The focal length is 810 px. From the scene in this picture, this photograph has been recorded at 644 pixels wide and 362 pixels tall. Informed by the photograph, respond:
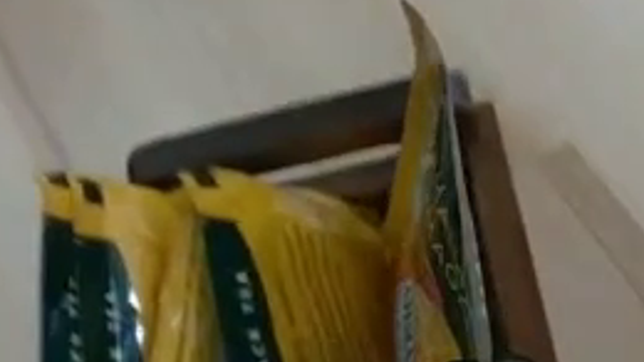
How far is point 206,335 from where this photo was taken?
0.443 feet

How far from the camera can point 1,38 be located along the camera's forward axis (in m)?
0.275

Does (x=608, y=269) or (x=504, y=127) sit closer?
(x=608, y=269)

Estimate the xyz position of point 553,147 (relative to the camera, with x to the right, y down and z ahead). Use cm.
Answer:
(6.2, -0.9, 21.1)

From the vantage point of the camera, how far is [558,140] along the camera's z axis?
211 mm

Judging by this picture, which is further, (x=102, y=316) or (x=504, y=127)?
(x=504, y=127)

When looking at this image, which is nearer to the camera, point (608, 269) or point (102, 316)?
point (102, 316)

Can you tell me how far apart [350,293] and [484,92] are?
9.2 cm

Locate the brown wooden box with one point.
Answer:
[506,273]

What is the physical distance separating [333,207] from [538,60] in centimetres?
8.8

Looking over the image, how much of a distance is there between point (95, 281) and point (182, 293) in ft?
0.052

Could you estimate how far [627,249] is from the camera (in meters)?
0.195

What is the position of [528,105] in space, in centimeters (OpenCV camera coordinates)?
(5.7, -2.0, 21.7)

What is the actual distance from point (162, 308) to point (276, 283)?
20mm

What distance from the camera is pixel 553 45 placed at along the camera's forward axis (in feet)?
0.729

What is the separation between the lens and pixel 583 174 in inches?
8.09

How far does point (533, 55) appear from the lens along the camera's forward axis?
223 millimetres

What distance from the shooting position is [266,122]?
15.9 centimetres
